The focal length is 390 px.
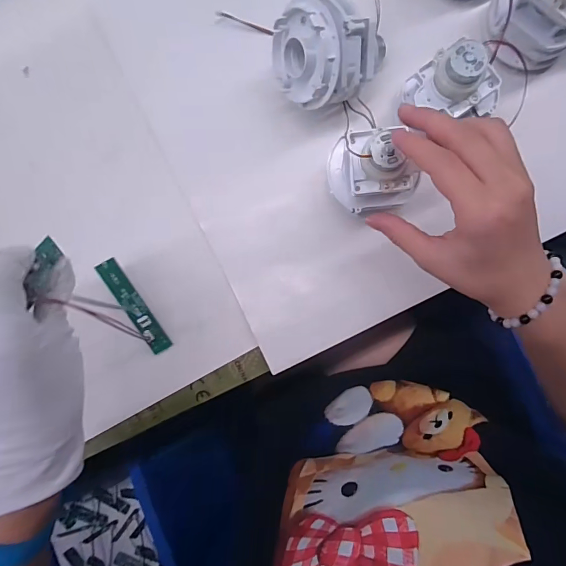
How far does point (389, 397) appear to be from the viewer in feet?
1.330

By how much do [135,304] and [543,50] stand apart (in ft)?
1.239

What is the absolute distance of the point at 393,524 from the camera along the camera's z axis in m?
0.250

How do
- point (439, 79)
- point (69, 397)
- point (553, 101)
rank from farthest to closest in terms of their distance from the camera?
point (553, 101) → point (439, 79) → point (69, 397)

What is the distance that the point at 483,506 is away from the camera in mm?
236

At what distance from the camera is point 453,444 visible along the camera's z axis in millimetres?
326

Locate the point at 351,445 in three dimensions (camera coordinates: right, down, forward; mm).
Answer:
(66, 154, 368)

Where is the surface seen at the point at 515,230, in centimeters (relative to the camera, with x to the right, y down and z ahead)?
(12.7, -2.9, 20.6)

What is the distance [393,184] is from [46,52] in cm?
33.2

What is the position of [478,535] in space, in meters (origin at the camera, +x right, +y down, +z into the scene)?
(0.114, 0.147, 0.223)

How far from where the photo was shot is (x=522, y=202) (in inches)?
8.03

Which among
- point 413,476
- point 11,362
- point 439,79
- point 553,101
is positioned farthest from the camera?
point 553,101

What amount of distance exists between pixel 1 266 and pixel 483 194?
0.256 metres

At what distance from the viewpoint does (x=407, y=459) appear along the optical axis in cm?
31.7

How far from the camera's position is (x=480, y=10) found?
0.311m

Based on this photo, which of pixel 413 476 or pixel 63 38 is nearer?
pixel 413 476

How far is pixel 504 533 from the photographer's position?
0.217 meters

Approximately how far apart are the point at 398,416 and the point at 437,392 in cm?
4.5

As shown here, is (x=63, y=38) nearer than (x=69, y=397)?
No

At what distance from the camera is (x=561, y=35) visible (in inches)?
11.04

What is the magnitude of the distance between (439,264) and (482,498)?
151 millimetres

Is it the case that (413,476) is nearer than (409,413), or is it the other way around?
(413,476)

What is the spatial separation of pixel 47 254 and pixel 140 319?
0.086m
